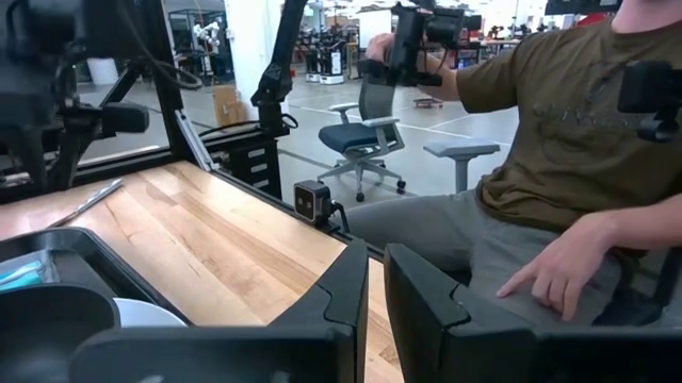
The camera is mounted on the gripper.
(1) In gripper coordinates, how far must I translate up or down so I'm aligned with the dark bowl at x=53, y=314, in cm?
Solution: Down 10.3 cm
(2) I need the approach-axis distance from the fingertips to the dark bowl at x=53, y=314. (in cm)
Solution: 9.6 cm
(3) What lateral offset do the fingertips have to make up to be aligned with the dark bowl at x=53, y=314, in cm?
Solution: Left 21.1 cm
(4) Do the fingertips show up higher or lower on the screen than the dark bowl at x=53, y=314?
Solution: Higher
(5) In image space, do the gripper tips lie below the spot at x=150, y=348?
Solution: No
